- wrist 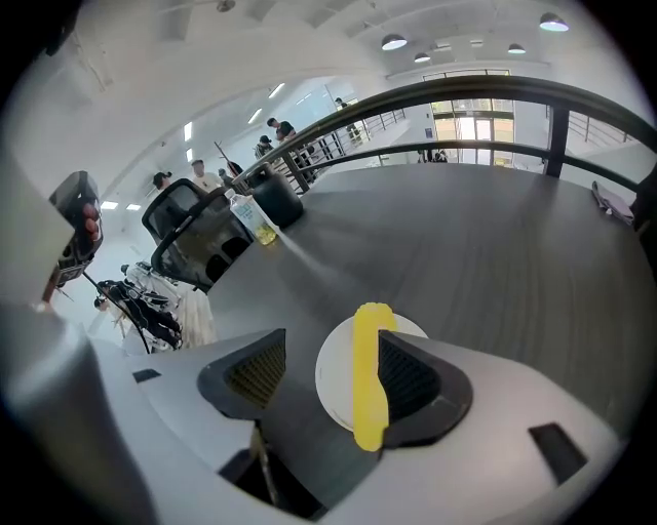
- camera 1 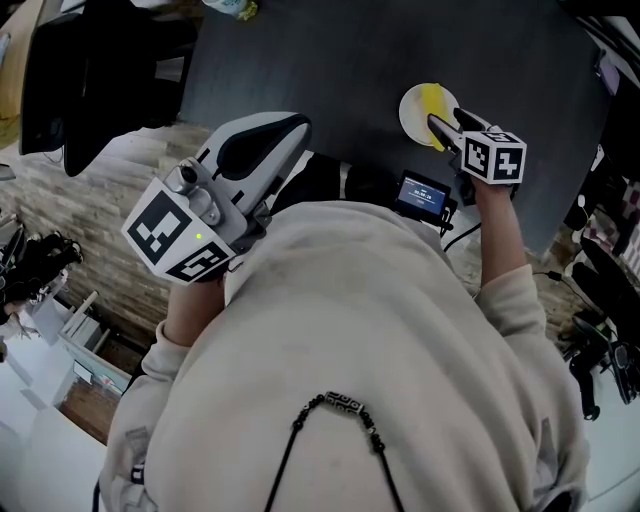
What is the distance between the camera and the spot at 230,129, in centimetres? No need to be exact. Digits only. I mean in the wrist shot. 365
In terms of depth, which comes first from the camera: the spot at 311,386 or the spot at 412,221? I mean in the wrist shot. spot at 311,386
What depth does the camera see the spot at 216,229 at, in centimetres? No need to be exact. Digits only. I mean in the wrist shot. 69
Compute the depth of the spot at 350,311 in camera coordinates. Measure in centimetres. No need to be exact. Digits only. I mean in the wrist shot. 24
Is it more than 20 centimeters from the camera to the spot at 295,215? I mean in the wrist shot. Yes
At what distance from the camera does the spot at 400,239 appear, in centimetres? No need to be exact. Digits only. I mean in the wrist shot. 29
